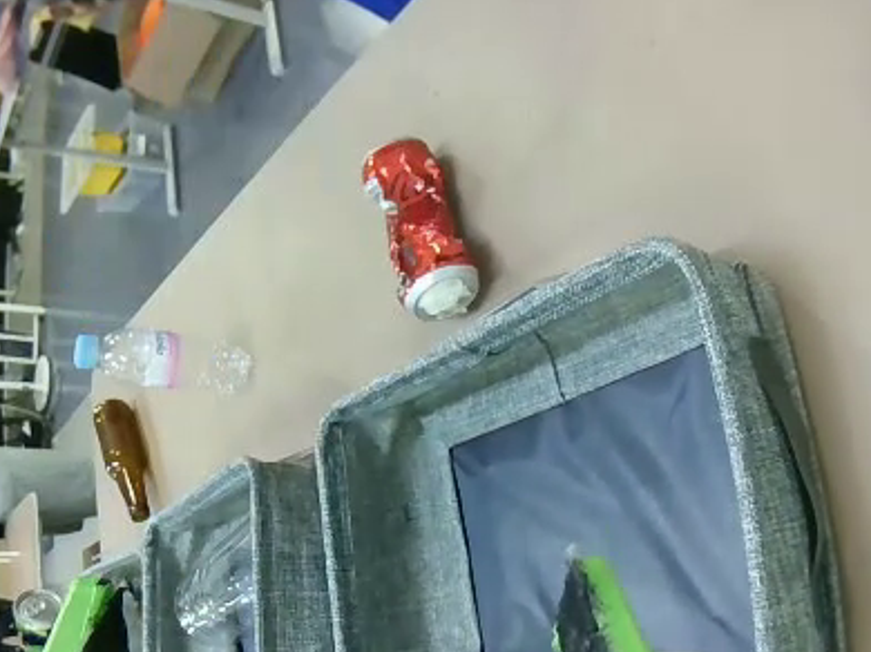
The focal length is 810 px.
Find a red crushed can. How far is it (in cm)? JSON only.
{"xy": [416, 226], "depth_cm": 52.2}
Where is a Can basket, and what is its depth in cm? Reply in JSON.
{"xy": [755, 445], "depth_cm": 28.4}
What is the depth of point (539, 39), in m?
0.476
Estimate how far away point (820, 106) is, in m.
0.313
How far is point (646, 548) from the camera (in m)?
0.384
